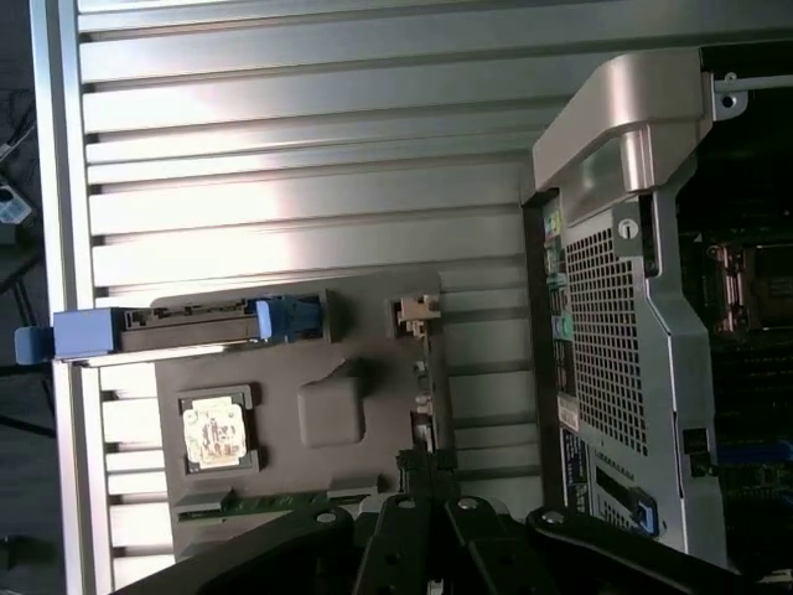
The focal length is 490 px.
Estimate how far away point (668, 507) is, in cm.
20.8
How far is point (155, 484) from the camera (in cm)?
36.7
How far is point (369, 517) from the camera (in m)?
0.107
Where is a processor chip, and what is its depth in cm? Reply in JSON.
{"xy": [216, 443], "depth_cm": 34.6}
